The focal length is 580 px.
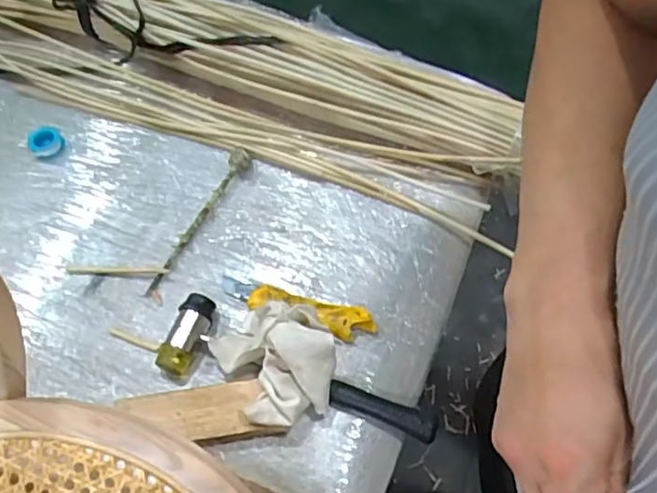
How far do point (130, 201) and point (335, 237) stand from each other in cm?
25.6

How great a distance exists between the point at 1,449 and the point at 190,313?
208 millimetres

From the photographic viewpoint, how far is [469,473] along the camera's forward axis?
4.095 feet

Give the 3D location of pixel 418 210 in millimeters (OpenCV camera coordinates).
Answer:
(107, -43, 690)

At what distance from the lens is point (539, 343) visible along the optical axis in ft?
1.122

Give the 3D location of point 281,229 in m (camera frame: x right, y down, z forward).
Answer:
(-0.055, -0.020, 0.684)

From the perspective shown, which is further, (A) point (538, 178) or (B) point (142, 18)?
(B) point (142, 18)

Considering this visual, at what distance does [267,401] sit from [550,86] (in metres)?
0.361

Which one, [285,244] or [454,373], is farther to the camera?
[454,373]

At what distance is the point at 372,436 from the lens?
567mm

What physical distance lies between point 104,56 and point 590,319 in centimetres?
74.3

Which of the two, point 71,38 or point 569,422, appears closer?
point 569,422

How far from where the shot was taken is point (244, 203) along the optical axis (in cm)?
70.1

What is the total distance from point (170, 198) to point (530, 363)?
1.613ft

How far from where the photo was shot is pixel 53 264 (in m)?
0.663

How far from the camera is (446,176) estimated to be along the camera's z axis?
70.3cm

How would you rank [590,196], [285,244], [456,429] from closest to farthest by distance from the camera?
[590,196] → [285,244] → [456,429]

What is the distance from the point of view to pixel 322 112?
71.9 cm

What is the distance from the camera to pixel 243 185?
71.4 centimetres

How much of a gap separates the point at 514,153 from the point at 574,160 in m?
0.303

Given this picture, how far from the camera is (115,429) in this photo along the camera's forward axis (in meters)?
0.446

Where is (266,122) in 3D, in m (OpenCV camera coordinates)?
(-0.080, -0.161, 0.755)

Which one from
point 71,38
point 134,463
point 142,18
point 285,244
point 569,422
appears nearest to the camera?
point 569,422
